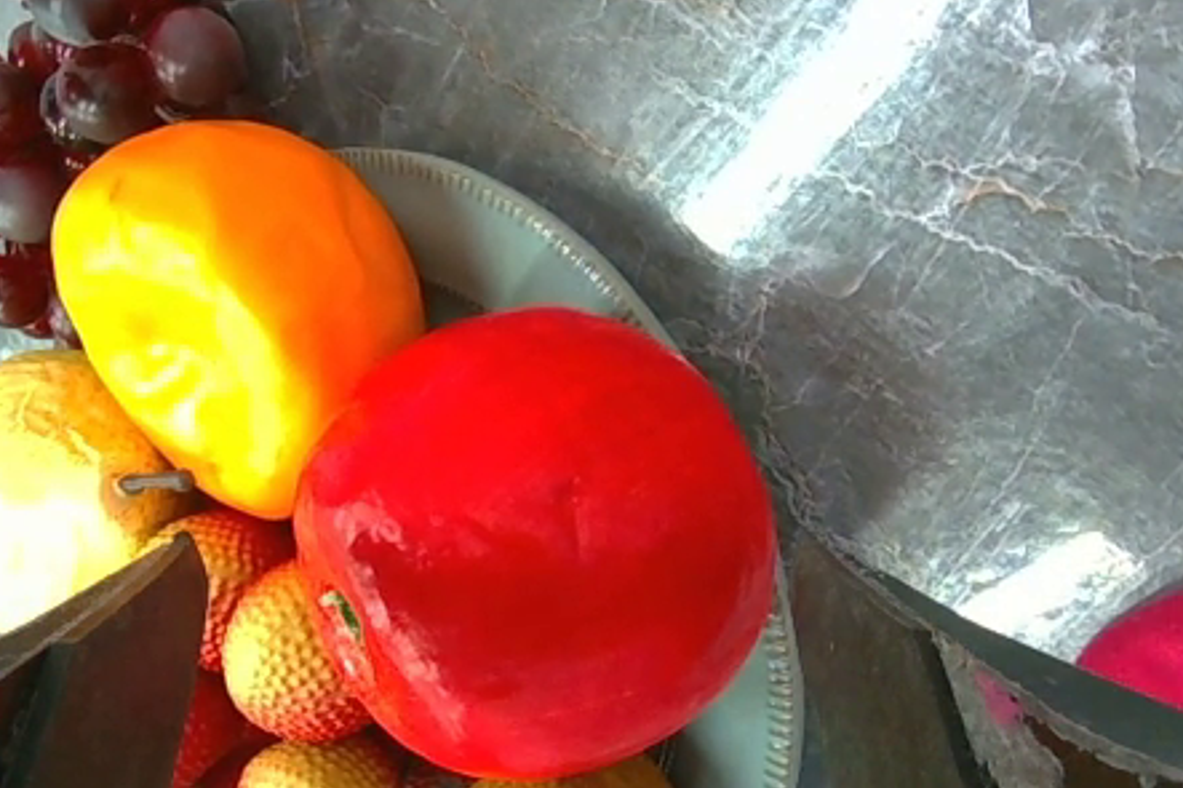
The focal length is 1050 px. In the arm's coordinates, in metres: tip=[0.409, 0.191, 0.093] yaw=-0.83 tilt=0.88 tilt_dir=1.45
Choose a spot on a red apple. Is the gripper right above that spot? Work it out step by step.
Red apple: at (556, 506)
Spot straight below the gripper: (497, 572)
Offset right in the picture ≈ 0.004 m
Offset up in the picture ≈ 0.009 m
Picture right, in the arm's axes = (cos(yaw), sin(yaw)) = (cos(-0.83), sin(-0.83)) = (0.675, -0.738)
Picture up, in the arm's axes = (-sin(yaw), cos(yaw)) = (0.738, 0.675)
Move = offset right · picture right + offset up · picture up = 0.004 · (0.675, -0.738) + 0.009 · (0.738, 0.675) = (0.009, 0.003) m
Goal = tip + move = (0.409, 0.191) + (0.009, 0.003) = (0.418, 0.194) m
Distance to move = √(0.009² + 0.003²) = 0.009 m
Lined up (within 0.02 m)? 0.009 < 0.02, so yes
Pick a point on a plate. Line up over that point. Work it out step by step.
Plate: at (543, 244)
Spot straight below the gripper: (497, 572)
Offset right in the picture ≈ -0.037 m (measured in the arm's xy plane; from this camera angle, the point appears right of the landing spot)
Offset up in the picture ≈ 0.042 m
Picture right, in the arm's axes = (cos(yaw), sin(yaw)) = (cos(-0.83), sin(-0.83)) = (0.675, -0.738)
Picture up, in the arm's axes = (-sin(yaw), cos(yaw)) = (0.738, 0.675)
Move = offset right · picture right + offset up · picture up = -0.037 · (0.675, -0.738) + 0.042 · (0.738, 0.675) = (0.006, 0.056) m
Goal = tip + move = (0.409, 0.191) + (0.006, 0.056) = (0.415, 0.247) m
Distance to move = √(0.006² + 0.056²) = 0.056 m
Lined up already (within 0.02 m)? 0.056 ≥ 0.02, so no
